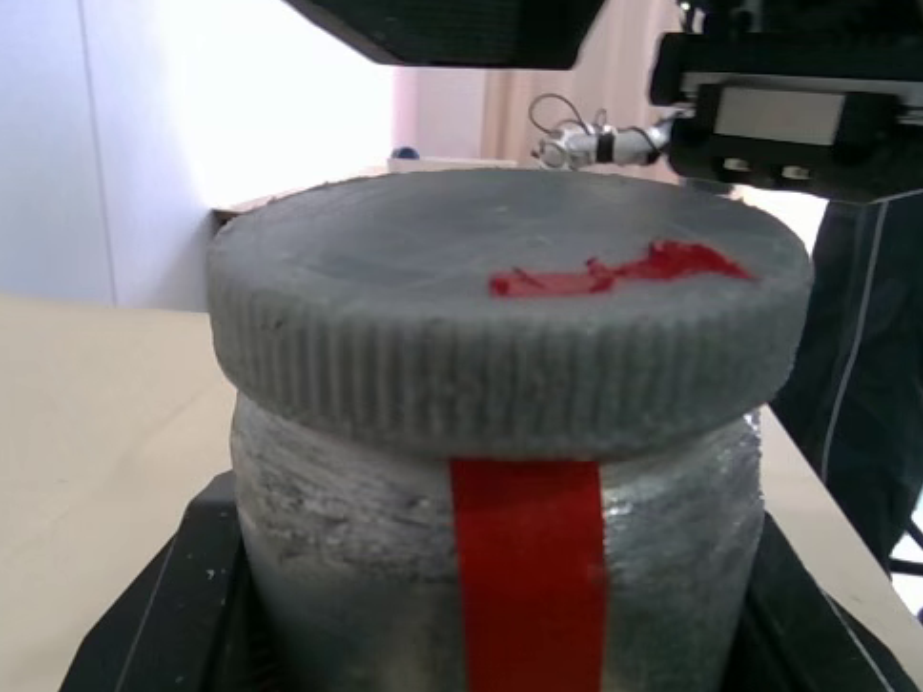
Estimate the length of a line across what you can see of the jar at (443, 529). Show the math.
Physical size ≈ 4.5 cm
Opposite edges: (243, 529), (759, 529)
Size in pixels = 759 - 243 = 516 px
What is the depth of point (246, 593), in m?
0.070
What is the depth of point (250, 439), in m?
0.063
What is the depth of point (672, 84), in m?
0.122
